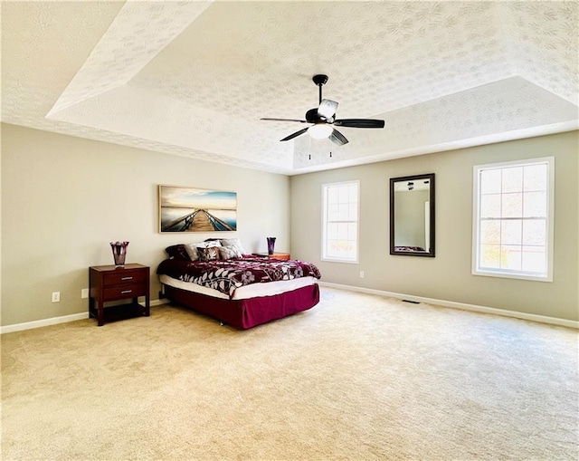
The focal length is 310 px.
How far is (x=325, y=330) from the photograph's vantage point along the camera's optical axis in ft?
12.4

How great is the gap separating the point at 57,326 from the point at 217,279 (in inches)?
81.2

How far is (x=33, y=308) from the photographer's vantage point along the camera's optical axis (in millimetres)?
3830

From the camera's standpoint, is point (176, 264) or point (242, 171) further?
point (242, 171)

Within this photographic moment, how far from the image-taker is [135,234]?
4707 mm

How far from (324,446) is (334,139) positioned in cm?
312

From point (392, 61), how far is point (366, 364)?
2977 mm

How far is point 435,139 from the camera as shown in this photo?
14.8 ft

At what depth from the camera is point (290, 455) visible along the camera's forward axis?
1.72 m

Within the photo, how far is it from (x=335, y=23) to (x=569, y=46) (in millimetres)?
1837

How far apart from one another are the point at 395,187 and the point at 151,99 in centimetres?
403

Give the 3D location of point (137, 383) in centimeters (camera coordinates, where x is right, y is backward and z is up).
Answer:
(-120, -247, -121)

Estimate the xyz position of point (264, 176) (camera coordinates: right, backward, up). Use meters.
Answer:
(-0.52, -6.58, 1.14)

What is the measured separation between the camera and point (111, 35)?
2143 mm

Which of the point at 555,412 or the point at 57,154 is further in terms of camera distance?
the point at 57,154

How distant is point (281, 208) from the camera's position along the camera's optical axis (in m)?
6.97

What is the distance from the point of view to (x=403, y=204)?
539 cm

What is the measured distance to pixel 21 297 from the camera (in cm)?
375

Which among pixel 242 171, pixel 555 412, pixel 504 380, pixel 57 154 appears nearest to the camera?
pixel 555 412

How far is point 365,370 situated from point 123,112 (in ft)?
13.2

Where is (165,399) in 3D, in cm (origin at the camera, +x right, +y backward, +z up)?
(-89, -224, -121)

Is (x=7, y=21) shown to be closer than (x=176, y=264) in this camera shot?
Yes

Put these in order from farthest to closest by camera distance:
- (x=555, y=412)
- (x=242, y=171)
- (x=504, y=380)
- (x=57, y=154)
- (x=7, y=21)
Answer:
1. (x=242, y=171)
2. (x=57, y=154)
3. (x=504, y=380)
4. (x=555, y=412)
5. (x=7, y=21)
